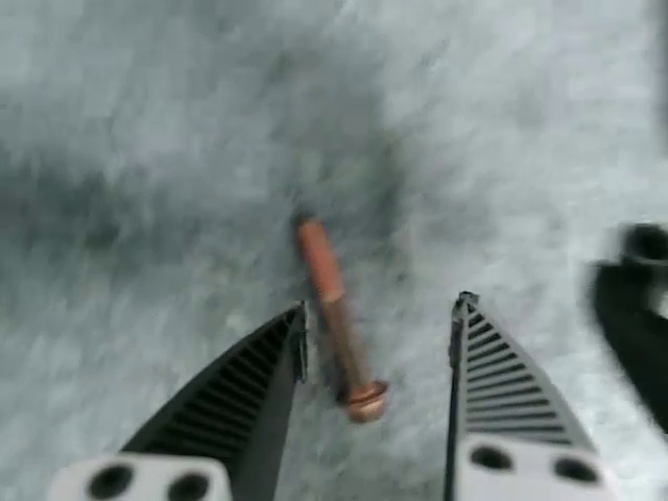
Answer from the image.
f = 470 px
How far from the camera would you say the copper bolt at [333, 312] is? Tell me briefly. 17.3 centimetres from the camera.
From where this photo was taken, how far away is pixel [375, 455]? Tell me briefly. I'd say 18.2 centimetres.
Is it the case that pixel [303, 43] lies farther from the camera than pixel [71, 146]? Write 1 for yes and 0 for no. 1
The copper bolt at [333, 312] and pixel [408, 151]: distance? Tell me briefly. The distance is about 7.4 centimetres.
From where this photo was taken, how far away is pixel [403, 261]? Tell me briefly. Approximately 19.1 centimetres.
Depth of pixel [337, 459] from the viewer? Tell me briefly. I'd say 17.7 centimetres.
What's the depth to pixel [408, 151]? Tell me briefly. That's 19.5 centimetres.
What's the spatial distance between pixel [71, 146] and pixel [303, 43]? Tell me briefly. Just about 9.2 centimetres.
